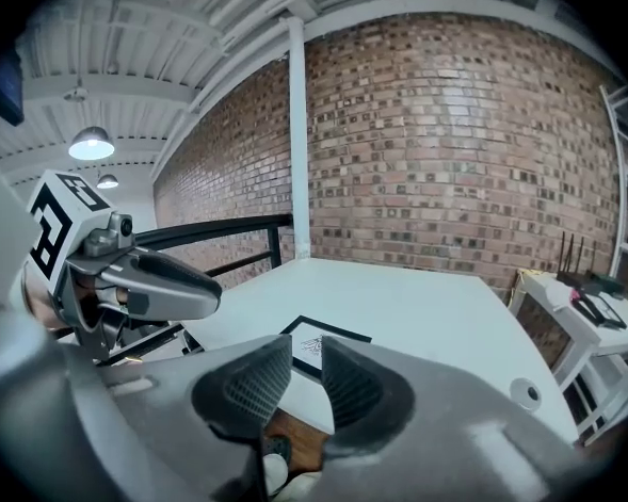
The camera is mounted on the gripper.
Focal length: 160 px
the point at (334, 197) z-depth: 92.9 centimeters
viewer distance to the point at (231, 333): 28.1 centimeters
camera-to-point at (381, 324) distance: 30.7 centimeters
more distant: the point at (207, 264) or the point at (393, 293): the point at (207, 264)
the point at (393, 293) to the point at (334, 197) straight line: 67.3 centimeters
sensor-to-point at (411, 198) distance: 73.3 centimeters
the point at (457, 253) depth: 66.6 centimeters
